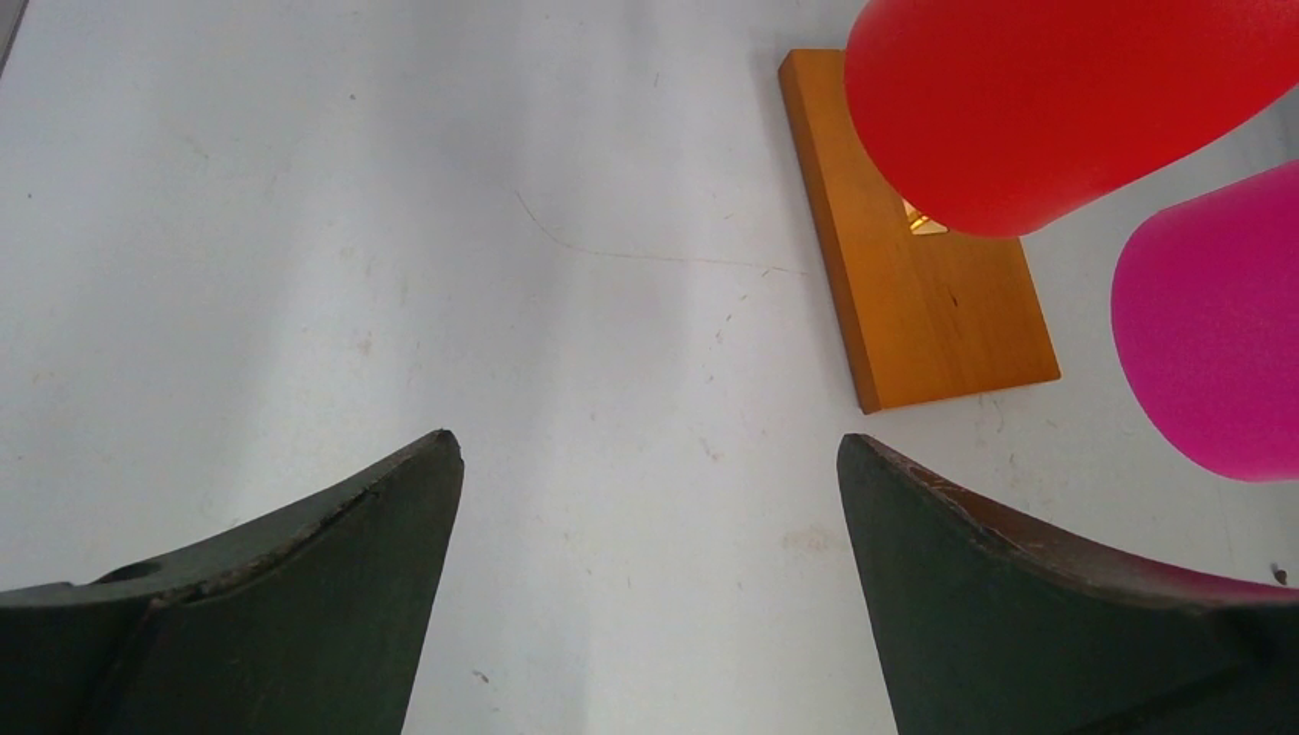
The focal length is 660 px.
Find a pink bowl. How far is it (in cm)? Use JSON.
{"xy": [1206, 276], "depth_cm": 16.5}
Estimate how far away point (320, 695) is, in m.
0.09
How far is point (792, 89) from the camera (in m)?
0.37
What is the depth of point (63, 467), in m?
0.26
